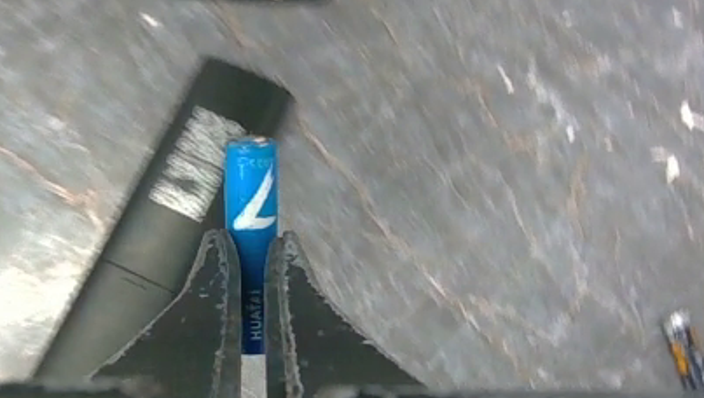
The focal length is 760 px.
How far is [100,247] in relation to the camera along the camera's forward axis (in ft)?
0.877

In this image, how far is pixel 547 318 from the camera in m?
0.294

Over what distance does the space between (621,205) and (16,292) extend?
0.235 m

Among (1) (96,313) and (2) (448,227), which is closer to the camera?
(1) (96,313)

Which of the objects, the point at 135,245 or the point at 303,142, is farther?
the point at 303,142

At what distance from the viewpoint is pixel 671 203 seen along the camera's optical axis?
31.4 centimetres

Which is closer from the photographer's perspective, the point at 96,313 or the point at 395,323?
the point at 96,313

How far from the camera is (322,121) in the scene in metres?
0.304

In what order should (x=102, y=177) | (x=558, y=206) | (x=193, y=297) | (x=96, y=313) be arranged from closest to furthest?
(x=193, y=297) → (x=96, y=313) → (x=102, y=177) → (x=558, y=206)

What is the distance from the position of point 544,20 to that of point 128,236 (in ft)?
0.645

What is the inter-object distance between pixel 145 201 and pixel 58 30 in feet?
0.295

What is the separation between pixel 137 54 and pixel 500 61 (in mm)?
151

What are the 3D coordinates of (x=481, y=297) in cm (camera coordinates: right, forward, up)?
(4.7, 29.3, -3.7)

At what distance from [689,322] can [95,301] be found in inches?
8.47

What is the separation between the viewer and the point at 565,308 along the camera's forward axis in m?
0.296

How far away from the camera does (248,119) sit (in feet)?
0.935

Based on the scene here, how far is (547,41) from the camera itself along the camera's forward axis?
328mm

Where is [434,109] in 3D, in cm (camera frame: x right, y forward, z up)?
(3.2, 31.2, 3.7)

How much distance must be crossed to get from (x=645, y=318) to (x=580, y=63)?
10.6cm

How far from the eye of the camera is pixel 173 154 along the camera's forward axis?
0.277m

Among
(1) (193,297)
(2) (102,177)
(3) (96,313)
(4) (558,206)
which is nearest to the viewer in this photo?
(1) (193,297)

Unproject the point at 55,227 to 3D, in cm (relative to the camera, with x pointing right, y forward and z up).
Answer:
(-11.3, 27.8, -1.1)

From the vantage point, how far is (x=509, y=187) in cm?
30.7
